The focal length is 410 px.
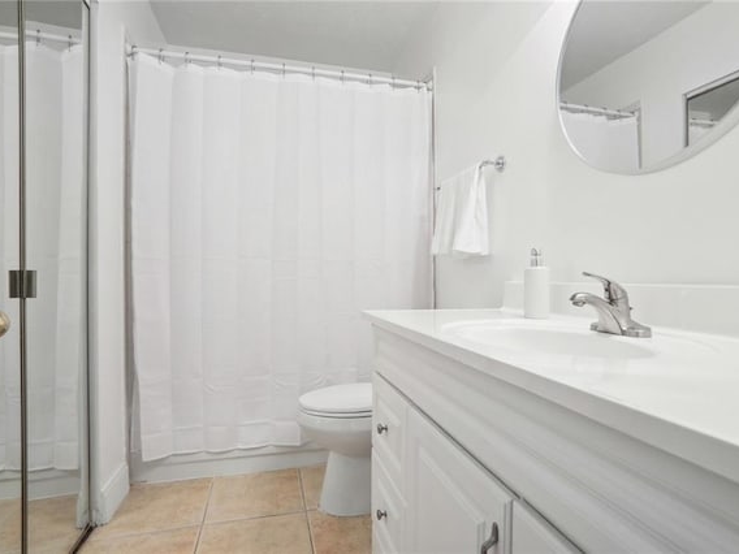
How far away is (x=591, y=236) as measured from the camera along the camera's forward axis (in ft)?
3.57

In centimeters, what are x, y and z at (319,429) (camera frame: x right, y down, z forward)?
(-18, 57, 154)

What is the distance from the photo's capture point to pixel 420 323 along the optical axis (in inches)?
39.1

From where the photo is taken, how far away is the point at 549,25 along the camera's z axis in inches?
48.3

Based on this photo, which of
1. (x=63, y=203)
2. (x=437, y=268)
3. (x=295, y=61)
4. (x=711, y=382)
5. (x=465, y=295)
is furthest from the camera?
(x=295, y=61)

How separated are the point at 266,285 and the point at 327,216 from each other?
44 cm

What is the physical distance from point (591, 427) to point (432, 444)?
1.42 feet

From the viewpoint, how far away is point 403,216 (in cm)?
212

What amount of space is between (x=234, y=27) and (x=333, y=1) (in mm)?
632

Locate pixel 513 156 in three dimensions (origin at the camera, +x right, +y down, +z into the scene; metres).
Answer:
(0.50, -0.41, 1.42)

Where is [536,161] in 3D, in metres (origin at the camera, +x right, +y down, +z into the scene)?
(0.53, -0.36, 1.30)

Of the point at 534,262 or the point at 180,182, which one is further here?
the point at 180,182

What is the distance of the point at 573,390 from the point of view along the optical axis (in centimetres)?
42

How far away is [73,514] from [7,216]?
3.52 ft

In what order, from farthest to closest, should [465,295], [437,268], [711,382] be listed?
1. [437,268]
2. [465,295]
3. [711,382]

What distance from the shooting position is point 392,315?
1163 mm

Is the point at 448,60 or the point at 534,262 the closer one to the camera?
the point at 534,262

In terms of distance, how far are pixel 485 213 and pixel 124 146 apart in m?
1.58

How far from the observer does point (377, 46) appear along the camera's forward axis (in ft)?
8.37

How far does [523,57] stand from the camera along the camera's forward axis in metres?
1.36

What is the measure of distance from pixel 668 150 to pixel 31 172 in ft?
4.91

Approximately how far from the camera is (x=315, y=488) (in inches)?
73.5

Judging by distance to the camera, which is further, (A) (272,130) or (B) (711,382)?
(A) (272,130)
